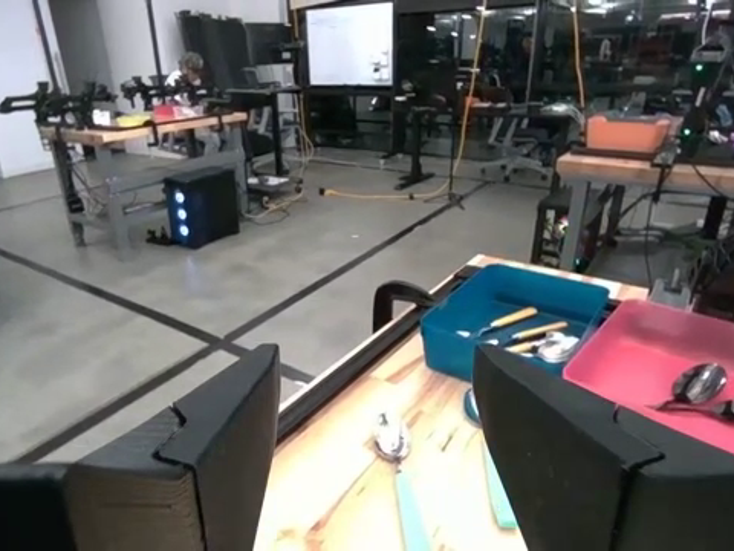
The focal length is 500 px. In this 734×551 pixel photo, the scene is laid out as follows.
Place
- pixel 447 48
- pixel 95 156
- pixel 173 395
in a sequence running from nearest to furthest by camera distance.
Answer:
pixel 173 395 → pixel 95 156 → pixel 447 48

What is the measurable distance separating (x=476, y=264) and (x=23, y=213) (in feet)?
15.56

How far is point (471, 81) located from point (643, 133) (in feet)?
6.53

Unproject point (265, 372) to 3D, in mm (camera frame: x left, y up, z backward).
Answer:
(19, -18, -90)

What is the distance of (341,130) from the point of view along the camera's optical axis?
19.712 feet

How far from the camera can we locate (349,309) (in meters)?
2.56

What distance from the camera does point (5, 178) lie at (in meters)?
5.34

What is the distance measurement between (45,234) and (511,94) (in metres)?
3.91

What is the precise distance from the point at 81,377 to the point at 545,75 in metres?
4.12

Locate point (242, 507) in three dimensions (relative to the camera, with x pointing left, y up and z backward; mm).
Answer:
(20, -37, -78)

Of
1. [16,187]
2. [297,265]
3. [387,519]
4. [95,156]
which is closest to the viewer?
[387,519]

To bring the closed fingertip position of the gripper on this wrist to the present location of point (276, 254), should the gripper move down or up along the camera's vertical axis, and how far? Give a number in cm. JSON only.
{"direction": "up", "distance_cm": 15.9}

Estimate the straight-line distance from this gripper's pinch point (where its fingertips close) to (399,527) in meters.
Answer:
0.38

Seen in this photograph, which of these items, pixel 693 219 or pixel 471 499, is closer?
pixel 471 499

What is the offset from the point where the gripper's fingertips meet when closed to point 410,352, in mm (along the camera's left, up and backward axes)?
(-57, -87, -587)

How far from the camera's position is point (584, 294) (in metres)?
0.76

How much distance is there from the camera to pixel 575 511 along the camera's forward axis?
72 mm

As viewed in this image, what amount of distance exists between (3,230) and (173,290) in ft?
7.24

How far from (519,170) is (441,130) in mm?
916

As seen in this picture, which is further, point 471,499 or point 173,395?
point 173,395

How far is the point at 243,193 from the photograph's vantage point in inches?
146.52

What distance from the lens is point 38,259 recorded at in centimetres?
325.7

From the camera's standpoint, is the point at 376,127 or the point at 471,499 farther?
the point at 376,127

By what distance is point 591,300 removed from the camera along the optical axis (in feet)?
2.47

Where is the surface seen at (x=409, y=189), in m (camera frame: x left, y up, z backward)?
(-0.379, 0.808, -4.681)

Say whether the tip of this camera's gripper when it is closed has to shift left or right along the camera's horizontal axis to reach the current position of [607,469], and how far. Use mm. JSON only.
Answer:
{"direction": "right", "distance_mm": 29}

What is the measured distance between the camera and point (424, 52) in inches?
186.26
